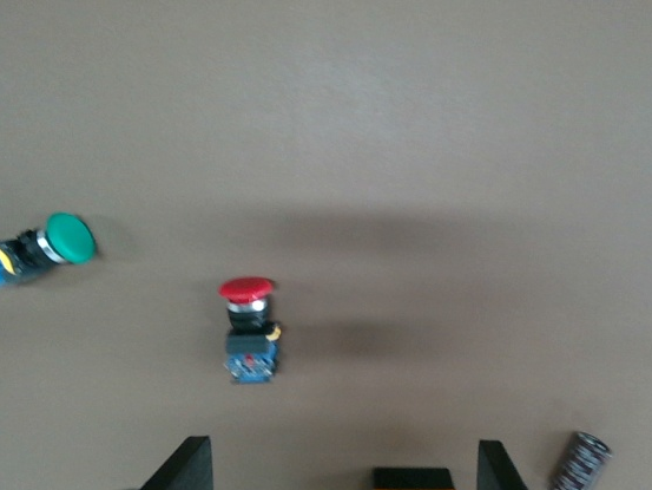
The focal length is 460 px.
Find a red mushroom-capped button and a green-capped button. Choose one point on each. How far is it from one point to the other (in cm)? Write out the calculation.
Red mushroom-capped button: at (243, 289), depth ≈ 33.7 cm
Green-capped button: at (67, 235), depth ≈ 32.4 cm
Offset across the image ≈ 12.9 cm
Depth offset = 33.7 - 32.4 = 1.3 cm
Straight-line distance = sqrt(offset across the image^2 + depth offset^2) = sqrt(12.9^2 + 1.3^2) = 13.0 cm
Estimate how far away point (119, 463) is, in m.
0.399
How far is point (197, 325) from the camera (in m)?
0.370
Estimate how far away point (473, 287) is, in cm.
37.1
